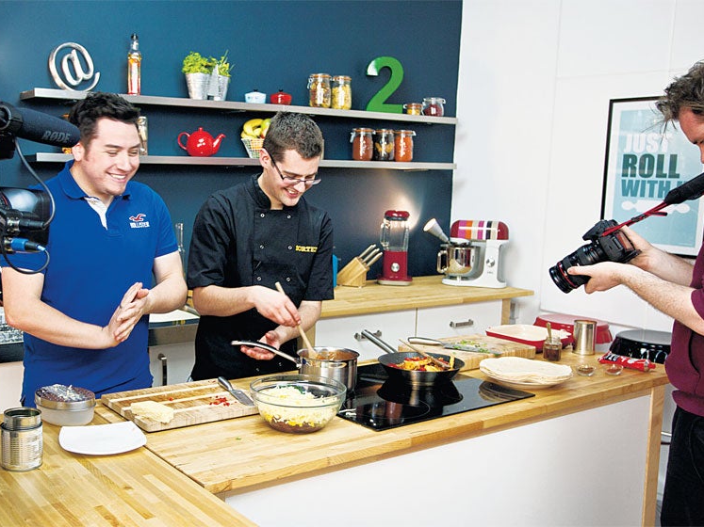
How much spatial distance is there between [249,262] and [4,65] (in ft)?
5.31

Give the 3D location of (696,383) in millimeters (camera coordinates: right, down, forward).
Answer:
(929, 324, 2139)

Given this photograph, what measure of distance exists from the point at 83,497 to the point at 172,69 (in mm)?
2781

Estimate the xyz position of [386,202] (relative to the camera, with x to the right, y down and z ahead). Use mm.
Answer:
(211, -372, 4736)

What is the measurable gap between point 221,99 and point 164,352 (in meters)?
1.35

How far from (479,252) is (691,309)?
2536 millimetres

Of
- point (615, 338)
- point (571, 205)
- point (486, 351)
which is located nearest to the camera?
point (486, 351)

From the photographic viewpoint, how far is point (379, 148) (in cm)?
442

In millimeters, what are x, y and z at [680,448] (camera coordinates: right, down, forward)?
(921, 520, 2221)

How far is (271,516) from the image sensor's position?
1678mm

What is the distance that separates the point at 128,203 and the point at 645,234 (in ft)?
9.18

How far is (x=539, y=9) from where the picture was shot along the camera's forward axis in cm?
448

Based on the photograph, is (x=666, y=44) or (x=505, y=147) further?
(x=505, y=147)

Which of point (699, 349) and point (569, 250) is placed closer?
point (699, 349)

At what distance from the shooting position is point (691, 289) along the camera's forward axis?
2104mm

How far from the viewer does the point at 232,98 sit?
13.2ft

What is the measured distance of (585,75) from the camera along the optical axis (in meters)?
4.31

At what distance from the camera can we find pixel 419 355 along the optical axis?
7.92 ft

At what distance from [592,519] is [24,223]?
211 centimetres

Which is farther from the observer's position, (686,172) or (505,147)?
(505,147)

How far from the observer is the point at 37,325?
205 centimetres

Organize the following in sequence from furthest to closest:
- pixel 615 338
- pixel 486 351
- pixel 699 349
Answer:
pixel 615 338 > pixel 486 351 > pixel 699 349

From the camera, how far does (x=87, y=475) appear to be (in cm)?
153
